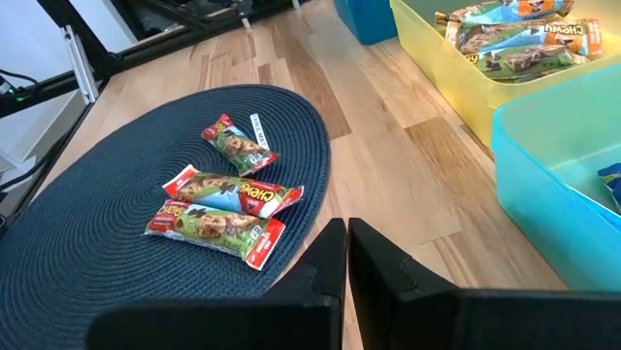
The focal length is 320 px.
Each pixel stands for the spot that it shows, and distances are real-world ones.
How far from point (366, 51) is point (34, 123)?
2908mm

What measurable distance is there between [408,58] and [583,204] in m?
0.29

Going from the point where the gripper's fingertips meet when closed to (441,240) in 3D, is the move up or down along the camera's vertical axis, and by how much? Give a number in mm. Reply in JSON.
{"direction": "down", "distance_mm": 25}

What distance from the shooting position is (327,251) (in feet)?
0.27

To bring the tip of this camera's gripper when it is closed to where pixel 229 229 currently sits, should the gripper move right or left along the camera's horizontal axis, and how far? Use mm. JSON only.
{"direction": "left", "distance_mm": 72}

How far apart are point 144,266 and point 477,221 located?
0.26 meters

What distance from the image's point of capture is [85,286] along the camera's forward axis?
274mm

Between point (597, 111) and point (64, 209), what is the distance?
492 mm

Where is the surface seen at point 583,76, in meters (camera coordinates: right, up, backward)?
(0.163, 0.059, -0.192)

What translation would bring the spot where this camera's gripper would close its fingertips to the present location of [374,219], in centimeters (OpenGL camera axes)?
(3.6, -1.4, -13.4)

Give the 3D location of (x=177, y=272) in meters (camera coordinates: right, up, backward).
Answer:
(-0.105, -0.076, -0.257)

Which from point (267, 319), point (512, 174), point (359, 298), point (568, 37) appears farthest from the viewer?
point (568, 37)

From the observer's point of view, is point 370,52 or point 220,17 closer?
point 370,52

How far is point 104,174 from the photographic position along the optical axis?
0.39 meters

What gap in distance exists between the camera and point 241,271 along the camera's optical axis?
0.790 feet

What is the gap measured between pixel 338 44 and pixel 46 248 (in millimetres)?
422

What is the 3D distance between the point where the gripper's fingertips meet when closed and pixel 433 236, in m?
0.13

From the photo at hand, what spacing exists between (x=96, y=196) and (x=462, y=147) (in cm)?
37.9

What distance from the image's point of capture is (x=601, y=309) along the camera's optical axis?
0.126 ft

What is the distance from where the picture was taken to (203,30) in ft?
2.07

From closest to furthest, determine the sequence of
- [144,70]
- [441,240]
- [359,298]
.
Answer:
1. [359,298]
2. [441,240]
3. [144,70]

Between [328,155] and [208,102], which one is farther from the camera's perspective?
[208,102]

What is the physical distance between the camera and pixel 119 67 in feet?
2.05

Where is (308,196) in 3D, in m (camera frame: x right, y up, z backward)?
(-0.002, -0.018, -0.276)

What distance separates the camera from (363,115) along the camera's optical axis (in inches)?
13.14

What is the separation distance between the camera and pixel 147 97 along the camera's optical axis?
0.52m

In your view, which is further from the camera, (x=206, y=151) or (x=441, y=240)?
(x=206, y=151)
